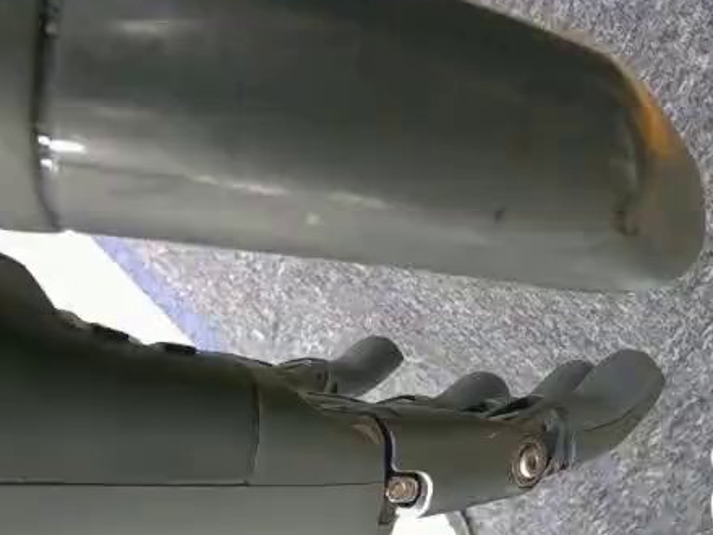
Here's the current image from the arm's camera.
Comparing how far the spot at pixel 256,281 and the spot at pixel 478,347 are from the camera, the farther is the spot at pixel 256,281.
In this photo, of the spot at pixel 590,339 and the spot at pixel 431,303, the one closer to the camera is the spot at pixel 590,339.
From the lens, the spot at pixel 540,312 is about 0.895 m away.
Measured from the camera, the spot at pixel 318,286 is 1.184 m away.
The real-world distance between the spot at pixel 478,347 and the spot at pixel 256,281 is approximately 0.466 m.
The spot at pixel 475,310 sits 0.972 m from the camera.
